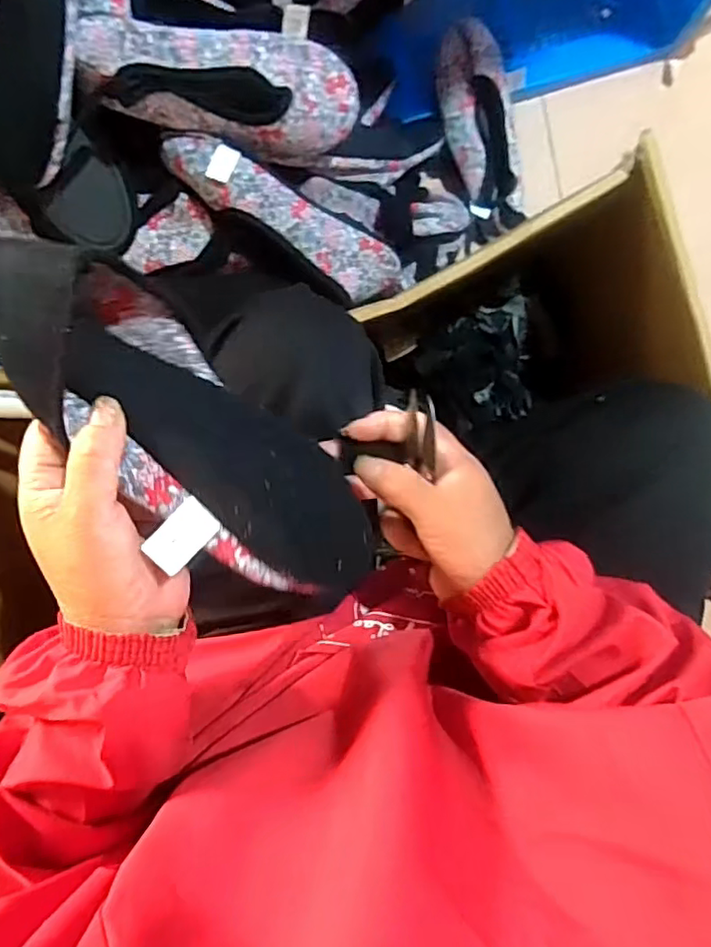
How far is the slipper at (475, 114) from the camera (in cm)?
78.8
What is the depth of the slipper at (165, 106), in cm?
55.9
